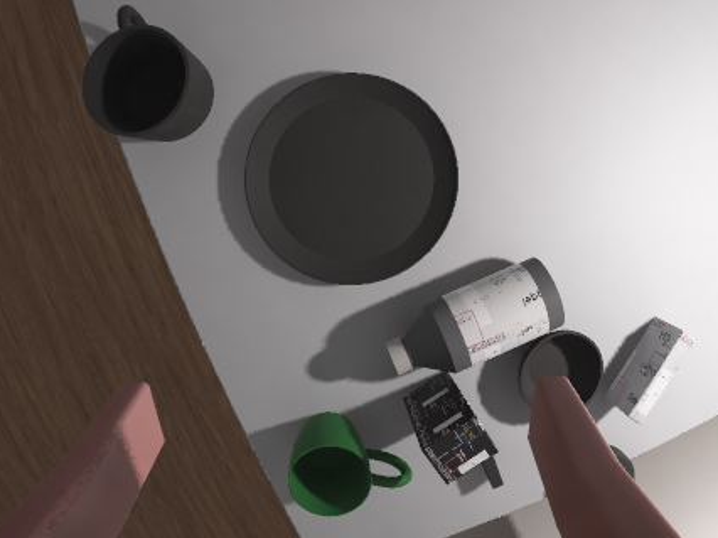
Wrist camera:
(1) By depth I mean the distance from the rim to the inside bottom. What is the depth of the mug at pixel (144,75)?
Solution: 9 centimetres
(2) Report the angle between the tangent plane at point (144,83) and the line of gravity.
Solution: 89 deg
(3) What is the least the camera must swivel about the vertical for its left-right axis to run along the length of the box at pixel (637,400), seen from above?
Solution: 59 deg
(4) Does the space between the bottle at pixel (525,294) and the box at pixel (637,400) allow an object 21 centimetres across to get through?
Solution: No
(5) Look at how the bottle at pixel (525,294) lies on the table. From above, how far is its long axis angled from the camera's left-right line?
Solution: 23 deg
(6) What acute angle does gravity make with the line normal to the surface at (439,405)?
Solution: 90 deg
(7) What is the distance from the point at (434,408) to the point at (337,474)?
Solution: 12 centimetres
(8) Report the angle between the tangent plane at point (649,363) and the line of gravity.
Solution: 1 deg
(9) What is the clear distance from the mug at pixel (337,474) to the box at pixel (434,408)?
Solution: 3 centimetres
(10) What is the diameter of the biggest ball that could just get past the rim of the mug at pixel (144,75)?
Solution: 8 centimetres
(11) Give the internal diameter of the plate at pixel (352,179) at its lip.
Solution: 18 centimetres
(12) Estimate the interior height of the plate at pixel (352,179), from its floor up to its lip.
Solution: 1 centimetre
